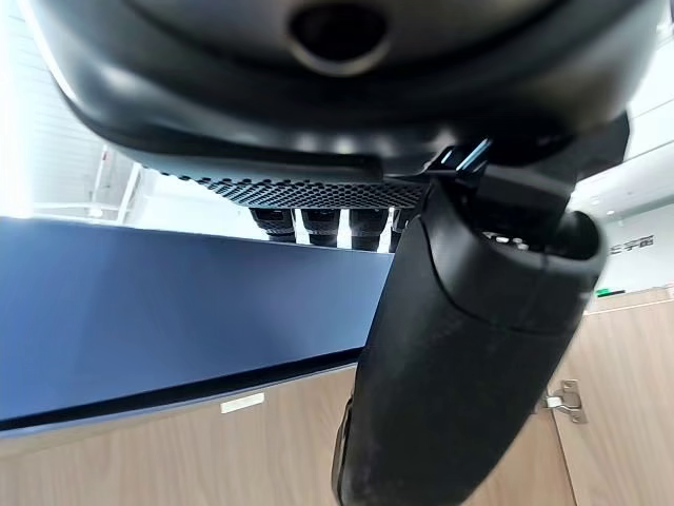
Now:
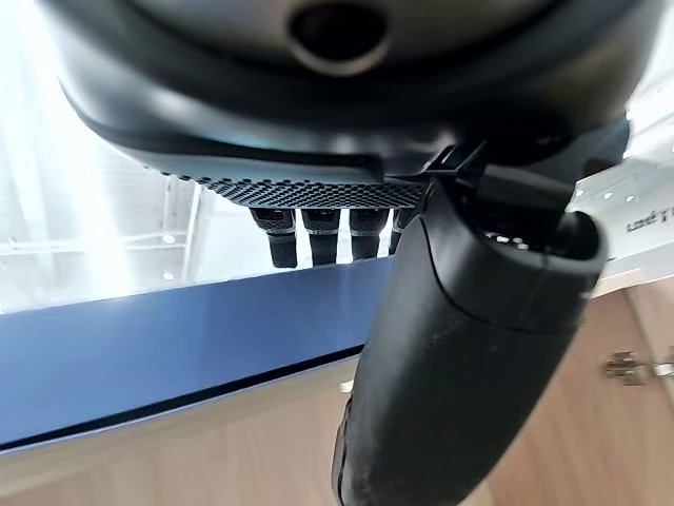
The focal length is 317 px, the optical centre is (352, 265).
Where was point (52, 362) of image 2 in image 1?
out of view
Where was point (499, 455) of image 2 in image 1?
on the gripper
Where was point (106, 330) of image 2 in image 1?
out of view
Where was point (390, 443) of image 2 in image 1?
on the gripper
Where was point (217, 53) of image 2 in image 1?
on the gripper
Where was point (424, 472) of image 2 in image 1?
on the gripper
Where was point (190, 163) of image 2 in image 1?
on the gripper
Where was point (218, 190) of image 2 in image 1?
on the gripper
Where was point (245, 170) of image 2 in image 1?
on the gripper
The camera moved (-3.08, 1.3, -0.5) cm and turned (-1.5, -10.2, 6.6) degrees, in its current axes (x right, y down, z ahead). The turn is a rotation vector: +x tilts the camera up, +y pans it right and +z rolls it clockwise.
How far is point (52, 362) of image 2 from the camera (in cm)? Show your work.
Match in image 1: out of view, so can't triangulate
Depth ≈ 8.2 cm
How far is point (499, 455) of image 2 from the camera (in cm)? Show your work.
Match in image 1: it moves with the camera, so can't triangulate
Depth ≈ 7.2 cm
